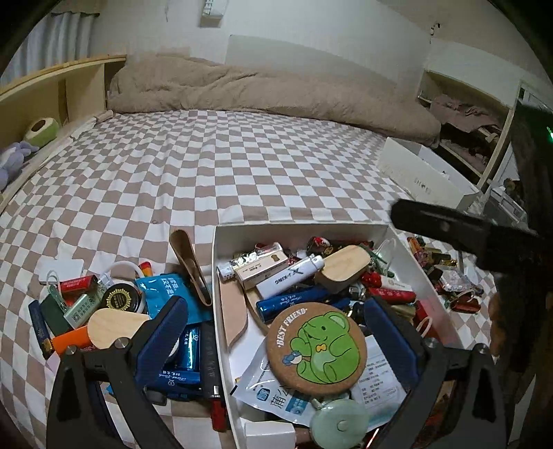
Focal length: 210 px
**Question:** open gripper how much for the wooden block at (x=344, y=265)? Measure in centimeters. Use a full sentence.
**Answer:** The wooden block at (x=344, y=265) is roughly 4.3 centimeters across.

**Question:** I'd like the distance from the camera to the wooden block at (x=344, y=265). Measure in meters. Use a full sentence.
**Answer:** The camera is separated from the wooden block at (x=344, y=265) by 0.242 meters.

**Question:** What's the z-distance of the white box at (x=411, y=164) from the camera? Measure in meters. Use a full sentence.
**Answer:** Measured from the camera, the white box at (x=411, y=164) is 0.494 meters away.

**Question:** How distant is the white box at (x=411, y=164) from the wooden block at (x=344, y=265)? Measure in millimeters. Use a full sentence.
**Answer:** The wooden block at (x=344, y=265) and the white box at (x=411, y=164) are 470 millimeters apart.

